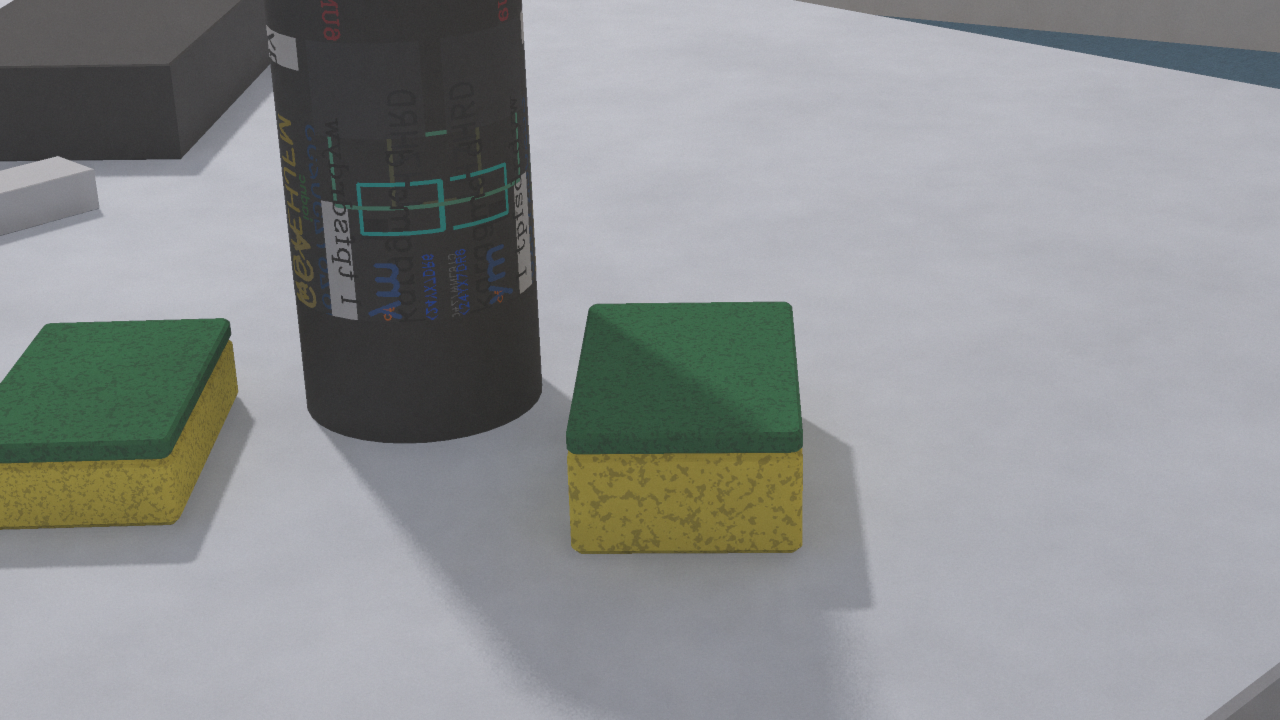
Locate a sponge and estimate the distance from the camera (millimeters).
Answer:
(686, 430), 502 millimeters

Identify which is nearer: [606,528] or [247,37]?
[606,528]

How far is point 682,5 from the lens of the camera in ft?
3.719

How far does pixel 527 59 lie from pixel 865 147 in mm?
241

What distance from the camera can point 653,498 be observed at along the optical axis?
507mm

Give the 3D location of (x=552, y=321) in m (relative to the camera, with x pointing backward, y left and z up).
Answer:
(-0.674, 0.031, 0.014)

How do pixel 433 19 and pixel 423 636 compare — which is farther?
pixel 433 19

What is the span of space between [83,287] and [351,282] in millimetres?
197

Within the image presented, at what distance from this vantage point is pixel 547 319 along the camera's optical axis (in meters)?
0.676

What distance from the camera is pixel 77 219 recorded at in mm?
795

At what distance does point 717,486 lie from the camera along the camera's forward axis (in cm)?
50.5

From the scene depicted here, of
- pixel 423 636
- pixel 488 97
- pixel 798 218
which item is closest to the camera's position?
pixel 423 636

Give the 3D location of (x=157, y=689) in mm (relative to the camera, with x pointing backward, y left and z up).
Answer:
(-461, 116, -79)

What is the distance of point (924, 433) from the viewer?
58.1cm

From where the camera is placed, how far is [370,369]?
57.7 centimetres

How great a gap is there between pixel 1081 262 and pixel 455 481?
0.276 meters

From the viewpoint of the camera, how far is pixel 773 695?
451 millimetres

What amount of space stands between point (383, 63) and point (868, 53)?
0.519m
